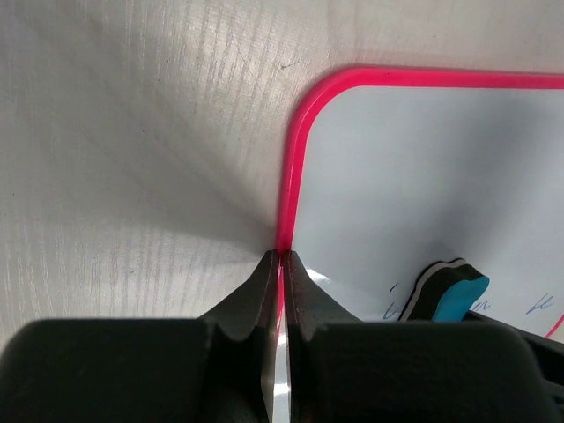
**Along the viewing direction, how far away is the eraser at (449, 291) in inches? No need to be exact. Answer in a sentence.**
It's about 7 in away.

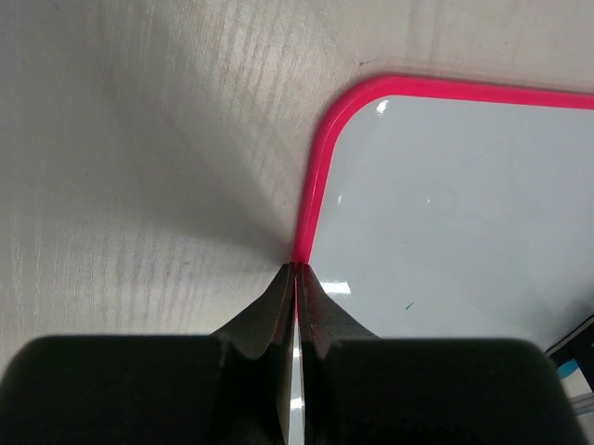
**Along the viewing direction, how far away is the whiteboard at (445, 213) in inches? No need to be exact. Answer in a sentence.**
It's about 7 in away.

